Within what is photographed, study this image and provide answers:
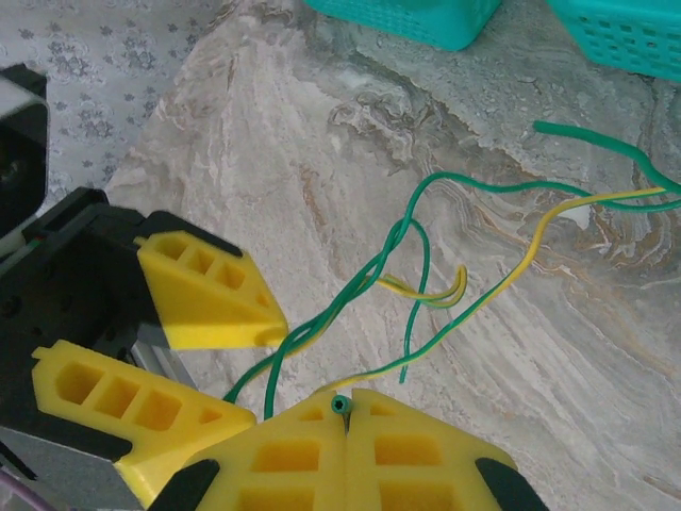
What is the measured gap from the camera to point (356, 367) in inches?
11.66

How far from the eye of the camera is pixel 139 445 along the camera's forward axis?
0.109 meters

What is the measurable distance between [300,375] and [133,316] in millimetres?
170

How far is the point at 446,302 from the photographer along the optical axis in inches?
10.73

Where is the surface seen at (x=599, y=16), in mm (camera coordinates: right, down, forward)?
(123, -115, 197)

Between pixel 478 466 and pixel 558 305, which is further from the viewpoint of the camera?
pixel 558 305

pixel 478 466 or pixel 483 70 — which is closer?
pixel 478 466

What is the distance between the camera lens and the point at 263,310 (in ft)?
0.509

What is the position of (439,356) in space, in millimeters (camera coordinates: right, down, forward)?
(63, 64, 267)

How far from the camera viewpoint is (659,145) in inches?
9.17

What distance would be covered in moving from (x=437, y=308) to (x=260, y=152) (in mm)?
247

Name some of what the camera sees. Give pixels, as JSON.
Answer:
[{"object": "green cable", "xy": [341, 405]}]

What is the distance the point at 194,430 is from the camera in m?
0.117

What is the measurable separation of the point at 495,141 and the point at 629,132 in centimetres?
7.8

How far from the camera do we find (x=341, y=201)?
1.133ft

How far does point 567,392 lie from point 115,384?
0.720 feet

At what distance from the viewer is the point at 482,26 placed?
306 mm

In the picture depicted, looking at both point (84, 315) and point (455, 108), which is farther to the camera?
point (455, 108)
